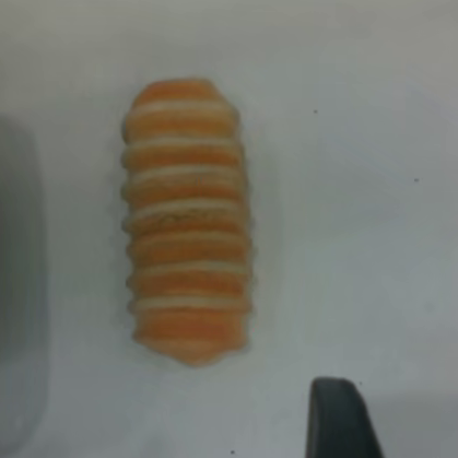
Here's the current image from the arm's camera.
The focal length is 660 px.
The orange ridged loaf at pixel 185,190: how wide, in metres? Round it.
Approximately 0.06 metres
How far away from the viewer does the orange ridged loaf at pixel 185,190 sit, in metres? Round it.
Approximately 0.32 metres
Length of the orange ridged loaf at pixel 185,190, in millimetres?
Approximately 147 millimetres
